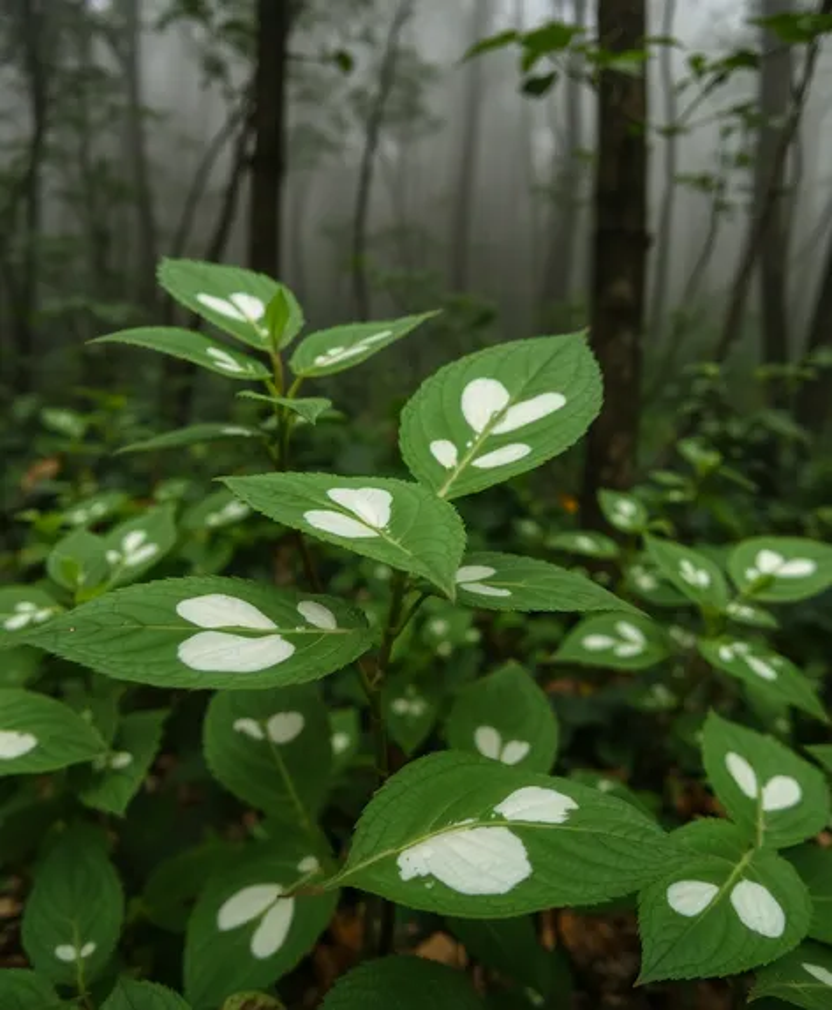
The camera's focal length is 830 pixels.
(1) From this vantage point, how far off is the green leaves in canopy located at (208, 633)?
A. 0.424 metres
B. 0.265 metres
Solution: B.
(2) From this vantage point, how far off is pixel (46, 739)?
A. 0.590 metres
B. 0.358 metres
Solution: B.
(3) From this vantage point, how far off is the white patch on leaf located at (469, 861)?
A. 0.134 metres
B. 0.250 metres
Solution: B.
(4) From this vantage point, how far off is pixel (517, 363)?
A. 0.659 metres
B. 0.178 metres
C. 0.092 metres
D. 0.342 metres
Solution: D.
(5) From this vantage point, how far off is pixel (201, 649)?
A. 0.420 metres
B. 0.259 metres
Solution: B.
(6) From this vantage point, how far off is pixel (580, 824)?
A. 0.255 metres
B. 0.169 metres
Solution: A.
